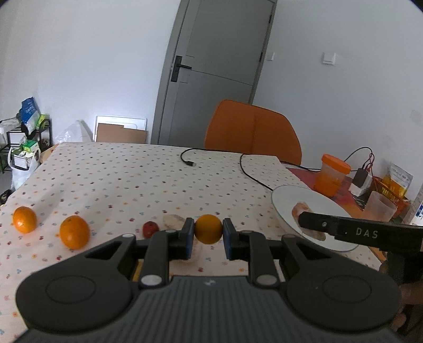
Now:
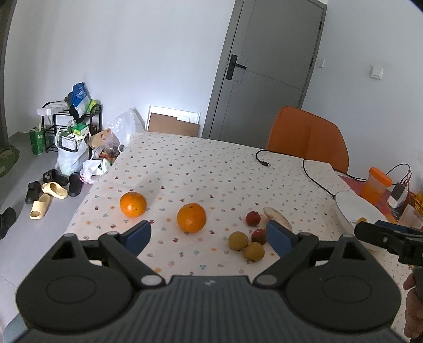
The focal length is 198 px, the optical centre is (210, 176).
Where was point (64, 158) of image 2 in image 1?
[17, 177]
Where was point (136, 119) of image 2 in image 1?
[83, 130]
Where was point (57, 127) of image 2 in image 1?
[11, 145]
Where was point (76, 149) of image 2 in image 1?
[27, 167]
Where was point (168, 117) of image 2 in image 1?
[115, 126]
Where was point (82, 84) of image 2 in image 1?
[32, 98]
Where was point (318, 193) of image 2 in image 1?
[254, 191]
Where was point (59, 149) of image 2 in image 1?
[13, 169]
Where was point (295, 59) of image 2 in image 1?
[244, 55]
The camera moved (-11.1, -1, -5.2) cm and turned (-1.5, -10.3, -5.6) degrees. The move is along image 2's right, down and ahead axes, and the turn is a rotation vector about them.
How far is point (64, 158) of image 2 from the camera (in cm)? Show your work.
In image 1: (17, 177)
Lens distortion: too large to triangulate
Depth by eye ≈ 129.5 cm
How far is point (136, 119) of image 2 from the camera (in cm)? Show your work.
In image 1: (83, 130)
Lens distortion: too large to triangulate
Depth by eye ≈ 151.5 cm
